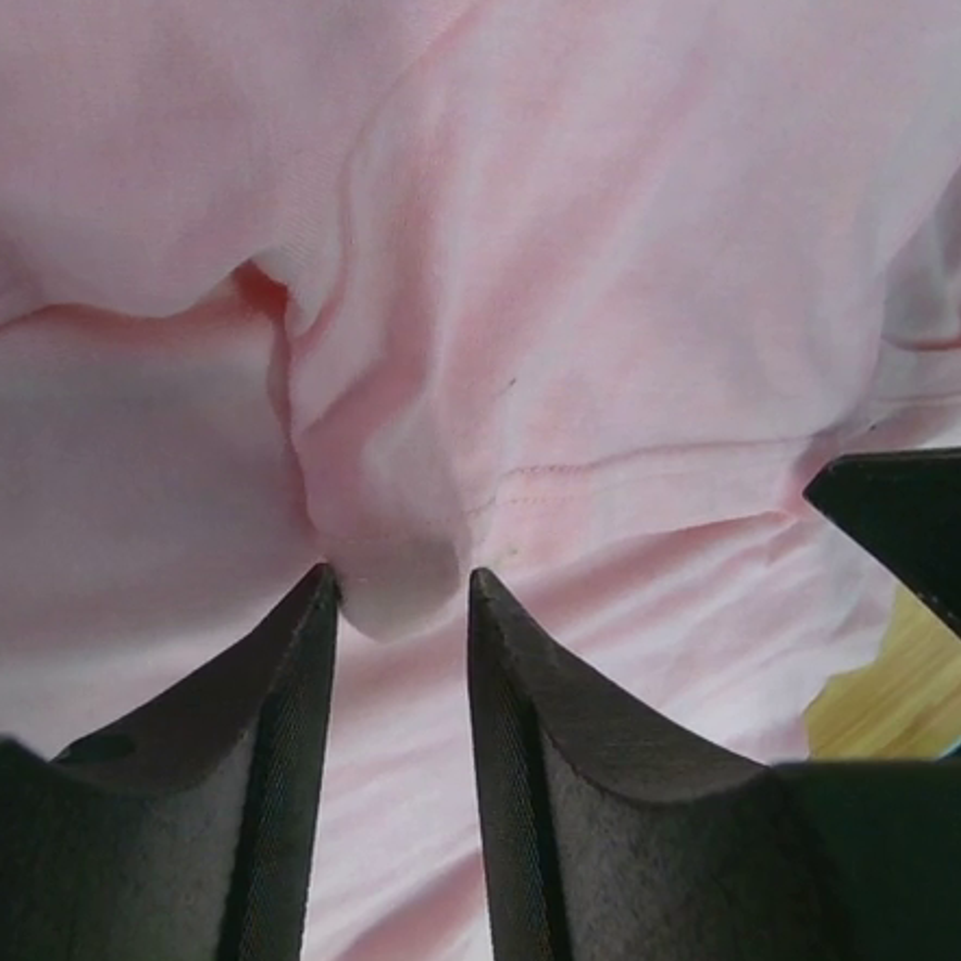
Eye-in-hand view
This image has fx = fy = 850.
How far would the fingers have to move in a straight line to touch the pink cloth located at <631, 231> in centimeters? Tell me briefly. 8.0cm away.
